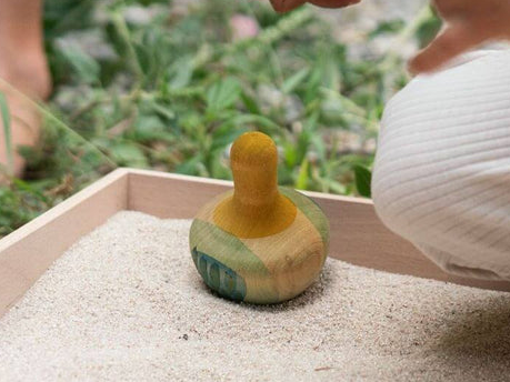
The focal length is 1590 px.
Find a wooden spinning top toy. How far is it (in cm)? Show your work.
Location: (258, 232)
Edges: (251, 132), (262, 303)
Size in pixels = sqrt((262 - 251)^2 + (303 - 132)^2) = 171 px
Physical size: about 8.8 cm
Depth = focal length * physical size / size in pixels = 1590 * 8.8 / 171 = 81.8 cm
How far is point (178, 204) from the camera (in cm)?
91.3
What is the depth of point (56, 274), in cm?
83.1
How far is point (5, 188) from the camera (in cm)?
95.7
